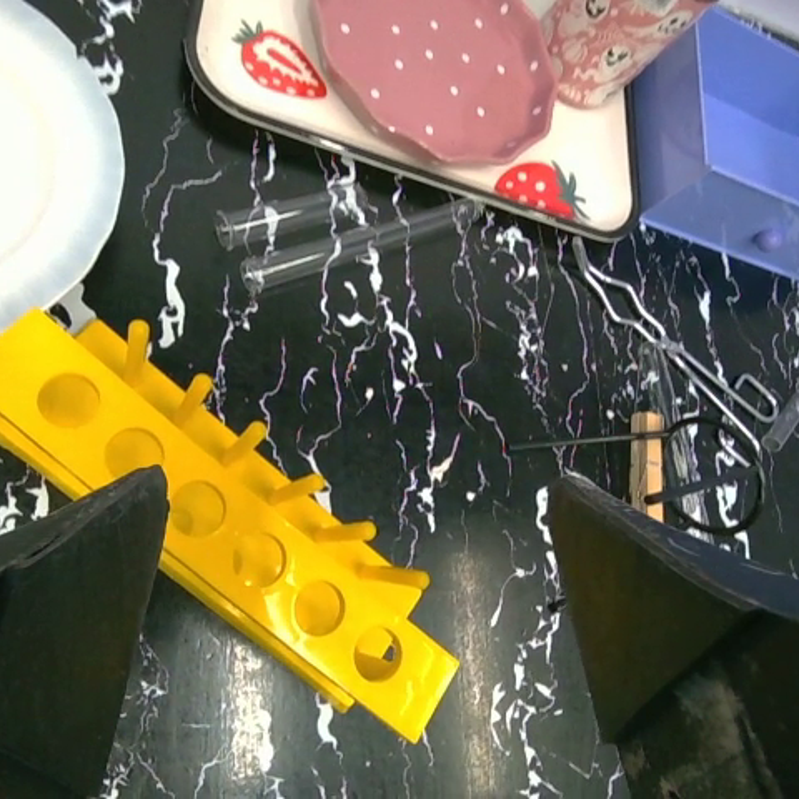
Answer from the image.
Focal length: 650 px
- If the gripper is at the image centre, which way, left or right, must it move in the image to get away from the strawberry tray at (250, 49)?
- Right.
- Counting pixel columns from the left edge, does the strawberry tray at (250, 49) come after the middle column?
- No.
